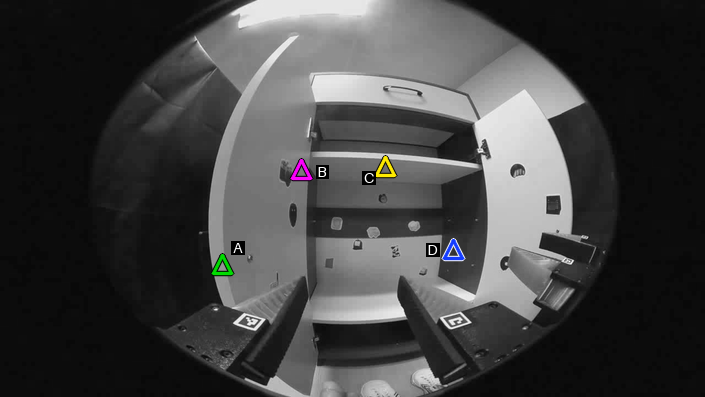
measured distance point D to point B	58.5 centimetres
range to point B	31.9 centimetres
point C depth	44.6 centimetres
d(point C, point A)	42.5 centimetres
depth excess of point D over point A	45.8 centimetres
